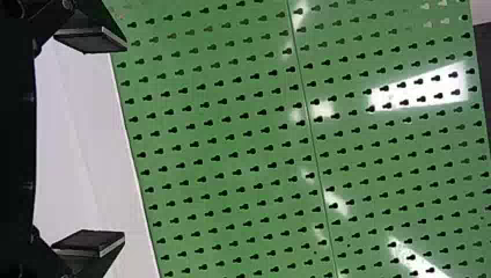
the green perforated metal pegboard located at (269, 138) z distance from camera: 0.692 metres
